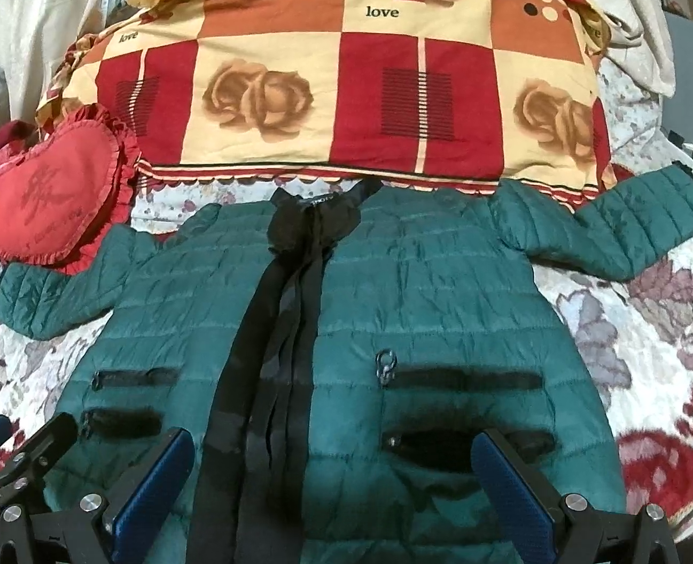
Input: From point [198, 400], how far is point [291, 302] in mm? Reply in plain English.
Output: Point [198, 400] and point [291, 302] sit about 112mm from each other.
Input: please estimate depth for point [158, 467]
I need it in mm. Reply in plain English.
Output: Seen from the camera, point [158, 467] lies at a depth of 73mm.
Input: What depth would a depth sensor at the camera report for point [427, 318] in mm? Reply in plain English.
Output: The z-distance from the camera to point [427, 318] is 244mm.
